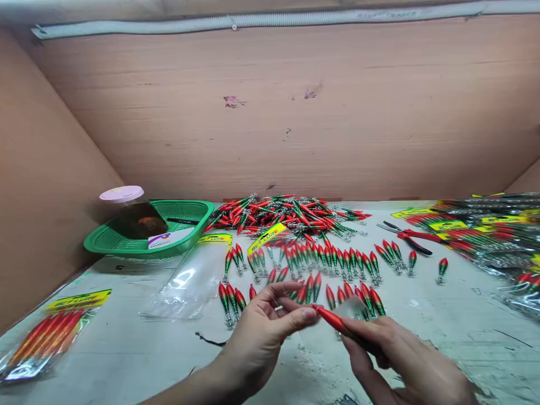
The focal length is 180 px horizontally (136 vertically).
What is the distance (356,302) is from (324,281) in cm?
7.0

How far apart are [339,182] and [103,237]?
68.9 centimetres

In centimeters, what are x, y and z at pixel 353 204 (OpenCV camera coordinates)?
(28.8, 1.1, 60.4)

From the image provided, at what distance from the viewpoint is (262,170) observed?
51.6cm

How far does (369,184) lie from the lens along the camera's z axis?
541 millimetres

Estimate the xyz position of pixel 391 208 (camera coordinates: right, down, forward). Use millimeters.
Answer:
(421, 27, 606)

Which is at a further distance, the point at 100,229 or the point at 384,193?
the point at 384,193

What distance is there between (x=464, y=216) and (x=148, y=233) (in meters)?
0.924

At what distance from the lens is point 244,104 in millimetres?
395

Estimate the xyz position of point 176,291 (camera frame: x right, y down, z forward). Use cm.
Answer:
(-19.0, 24.1, 36.2)

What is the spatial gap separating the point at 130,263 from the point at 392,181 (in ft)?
2.575

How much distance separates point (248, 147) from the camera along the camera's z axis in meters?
0.467

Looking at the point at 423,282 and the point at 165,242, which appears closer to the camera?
the point at 423,282

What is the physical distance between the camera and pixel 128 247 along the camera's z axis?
1.658 feet

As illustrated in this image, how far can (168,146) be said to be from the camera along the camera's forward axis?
0.478m

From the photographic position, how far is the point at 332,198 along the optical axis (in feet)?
1.914

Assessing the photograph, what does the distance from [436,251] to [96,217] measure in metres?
0.883

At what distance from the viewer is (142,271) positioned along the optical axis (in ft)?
1.392

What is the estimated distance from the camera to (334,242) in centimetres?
47.6

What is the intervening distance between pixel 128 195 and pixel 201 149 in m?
0.230

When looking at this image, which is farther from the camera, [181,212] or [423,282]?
[181,212]
